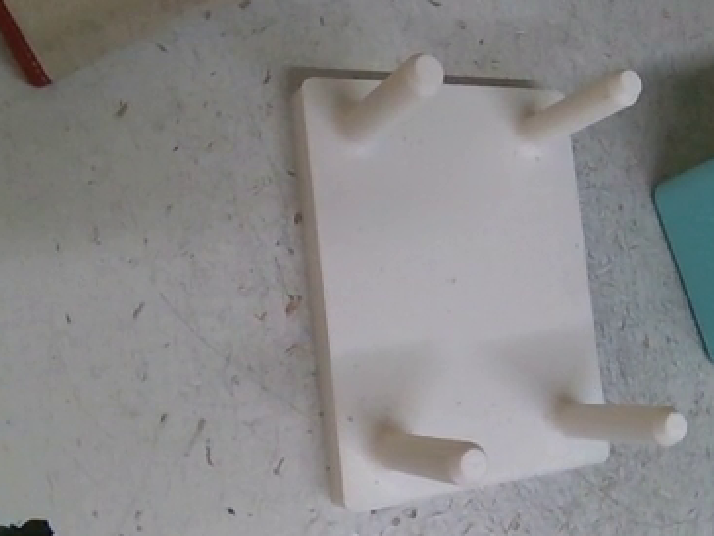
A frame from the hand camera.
camera-nearest of the spot at pixel 97,454 and the spot at pixel 436,232 - The spot at pixel 97,454.
the spot at pixel 310,515 camera distance - 27.7 centimeters.
estimated 3D distance, the spot at pixel 91,75 to the spot at pixel 328,527 - 18.1 centimeters.
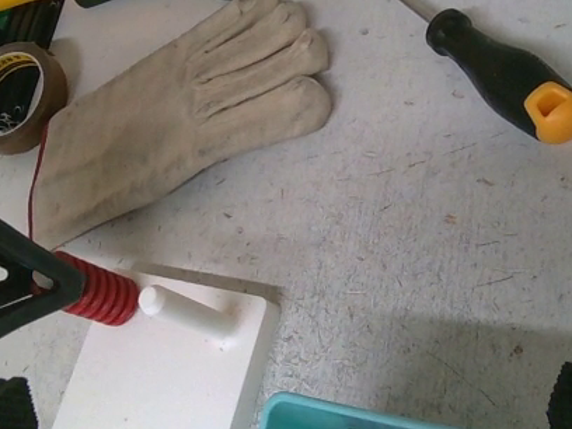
camera-nearest of the spot at pixel 250,45 and the spot at pixel 495,391 - The spot at pixel 495,391.
the spot at pixel 250,21 camera distance - 36.1 centimeters.
estimated 3D distance, the spot at pixel 250,21 to the spot at pixel 369,194 - 15.5 centimeters.
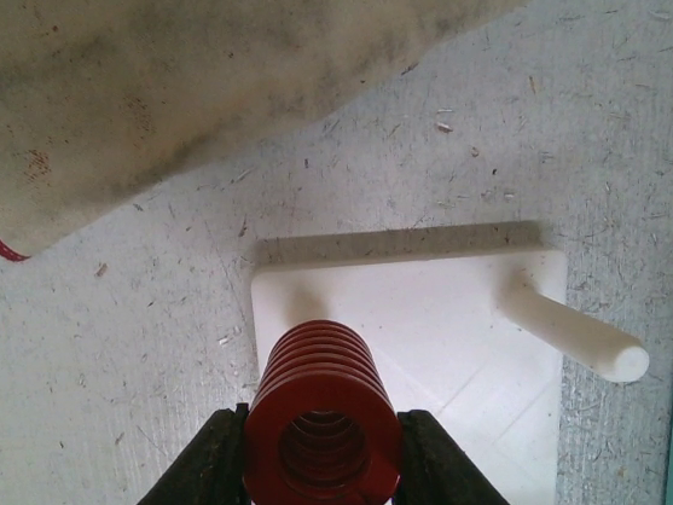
camera-nearest of the spot at pixel 618,291 and the spot at pixel 96,250 - The spot at pixel 96,250.
the spot at pixel 405,393 camera distance - 18.3 centimeters.
estimated 3D distance, the spot at pixel 96,250 to the spot at pixel 220,251 - 4.6 centimeters.
